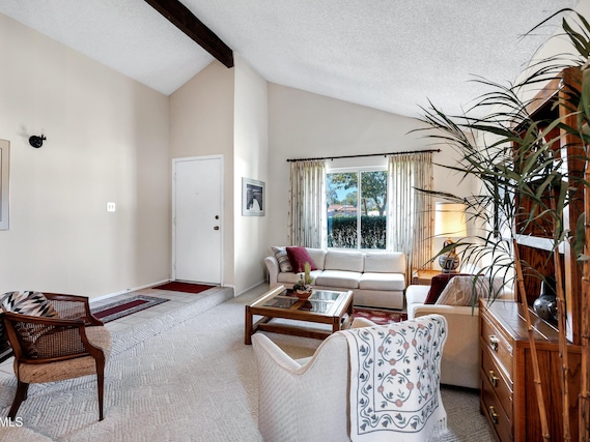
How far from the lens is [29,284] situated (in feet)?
10.2

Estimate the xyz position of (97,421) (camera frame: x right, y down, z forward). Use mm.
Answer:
(-1187, 1210, 1801)

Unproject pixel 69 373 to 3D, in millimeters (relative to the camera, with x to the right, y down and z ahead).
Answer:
(-1340, 906, 1772)

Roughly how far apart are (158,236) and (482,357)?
440 cm

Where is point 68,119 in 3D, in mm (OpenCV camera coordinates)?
(-2662, -1194, 3505)

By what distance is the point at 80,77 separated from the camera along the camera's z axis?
363 centimetres

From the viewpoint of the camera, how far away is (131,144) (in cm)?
433

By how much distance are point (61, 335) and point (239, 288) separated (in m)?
3.03

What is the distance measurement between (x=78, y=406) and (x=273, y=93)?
17.1 ft

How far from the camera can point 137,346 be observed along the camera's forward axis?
9.41 feet

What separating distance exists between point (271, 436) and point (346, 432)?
407 millimetres

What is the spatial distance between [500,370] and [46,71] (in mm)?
4754

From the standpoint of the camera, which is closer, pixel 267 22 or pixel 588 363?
pixel 588 363

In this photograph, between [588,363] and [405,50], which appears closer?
[588,363]

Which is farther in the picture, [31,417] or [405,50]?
[405,50]

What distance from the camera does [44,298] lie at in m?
2.06

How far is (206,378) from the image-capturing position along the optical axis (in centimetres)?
234

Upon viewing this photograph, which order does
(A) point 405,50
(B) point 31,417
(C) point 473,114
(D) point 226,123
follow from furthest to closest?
(D) point 226,123
(C) point 473,114
(A) point 405,50
(B) point 31,417

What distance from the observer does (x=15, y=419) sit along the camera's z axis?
1767 millimetres

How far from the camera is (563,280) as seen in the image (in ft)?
5.08

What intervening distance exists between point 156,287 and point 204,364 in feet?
8.00

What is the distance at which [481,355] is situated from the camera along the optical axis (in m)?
1.98

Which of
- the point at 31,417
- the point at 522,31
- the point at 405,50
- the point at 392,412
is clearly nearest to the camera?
the point at 392,412
